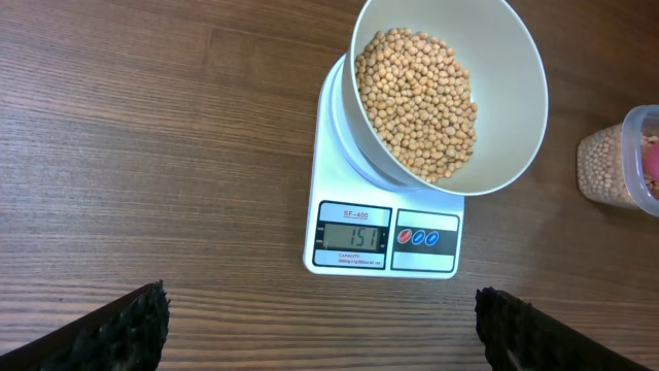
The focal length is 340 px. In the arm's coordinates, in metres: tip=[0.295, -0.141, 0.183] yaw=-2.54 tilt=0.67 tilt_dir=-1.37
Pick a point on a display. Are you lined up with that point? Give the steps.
Display: at (357, 237)
Where the gripper would land if lowered vertically: (261, 260)
Gap right in the picture ≈ 0.078 m
Gap up in the picture ≈ 0.019 m
Picture right, in the arm's axes = (cos(yaw), sin(yaw)) = (cos(-2.54), sin(-2.54)) = (-0.824, -0.566)
Picture up, in the arm's axes = (-sin(yaw), cos(yaw)) = (0.566, -0.824)
Move = gap right × picture right + gap up × picture up = 0.078 × (-0.824, -0.566) + 0.019 × (0.566, -0.824) = (-0.054, -0.060) m
Target = tip + move = (0.295, -0.141) + (-0.054, -0.060) = (0.241, -0.201) m
Length of the move = √((-0.054)² + (-0.060)²) = 0.081 m
Lined up (within 0.02 m)? 0.081 ≥ 0.02, so no
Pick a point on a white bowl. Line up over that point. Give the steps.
White bowl: at (479, 25)
Where the gripper would land if lowered vertically: (261, 260)
Gap right in the picture ≈ 0.162 m
Gap up in the picture ≈ 0.194 m
Picture right, in the arm's axes = (cos(yaw), sin(yaw)) = (cos(-2.54), sin(-2.54)) = (-0.824, -0.566)
Picture up, in the arm's axes = (-sin(yaw), cos(yaw)) = (0.566, -0.824)
Move = gap right × picture right + gap up × picture up = 0.162 × (-0.824, -0.566) + 0.194 × (0.566, -0.824) = (-0.024, -0.252) m
Target = tip + move = (0.295, -0.141) + (-0.024, -0.252) = (0.271, -0.393) m
Length of the move = √((-0.024)² + (-0.252)²) = 0.253 m
Lined up before moving (within 0.02 m)? 0.253 ≥ 0.02, so no
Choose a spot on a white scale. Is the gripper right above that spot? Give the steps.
White scale: at (383, 225)
Where the gripper would land if lowered vertically: (261, 260)
Gap right in the picture ≈ 0.103 m
Gap up in the picture ≈ 0.030 m
Picture right, in the arm's axes = (cos(yaw), sin(yaw)) = (cos(-2.54), sin(-2.54)) = (-0.824, -0.566)
Picture up, in the arm's axes = (-sin(yaw), cos(yaw)) = (0.566, -0.824)
Move = gap right × picture right + gap up × picture up = 0.103 × (-0.824, -0.566) + 0.030 × (0.566, -0.824) = (-0.068, -0.083) m
Target = tip + move = (0.295, -0.141) + (-0.068, -0.083) = (0.227, -0.224) m
Length of the move = √((-0.068)² + (-0.083)²) = 0.107 m
Lined up (within 0.02 m)? 0.107 ≥ 0.02, so no
